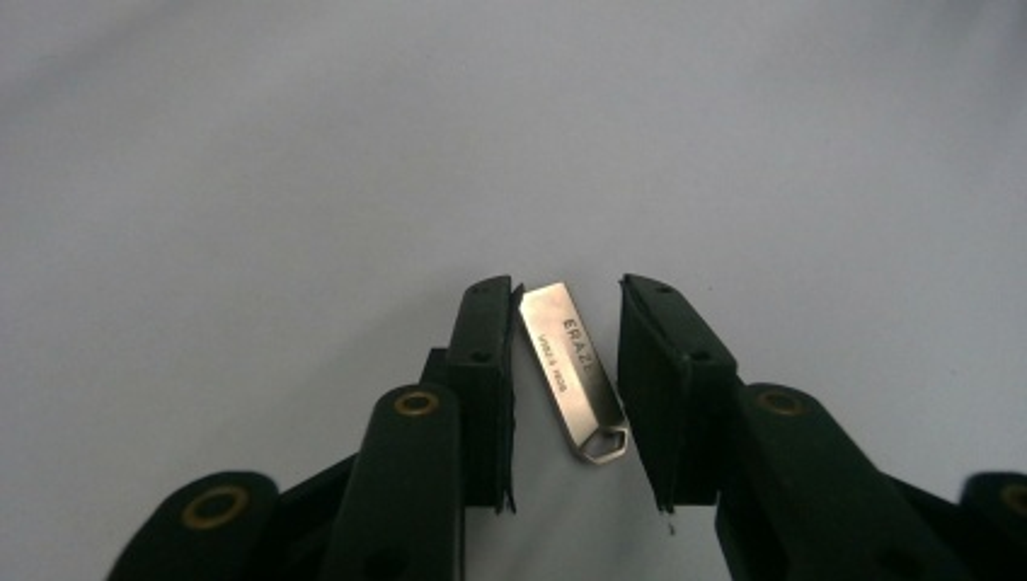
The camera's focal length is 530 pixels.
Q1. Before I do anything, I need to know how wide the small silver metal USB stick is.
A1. About 12 mm across.

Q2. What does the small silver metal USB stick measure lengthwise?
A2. Looks like 39 mm.

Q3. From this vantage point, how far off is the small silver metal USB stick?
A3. About 112 mm.

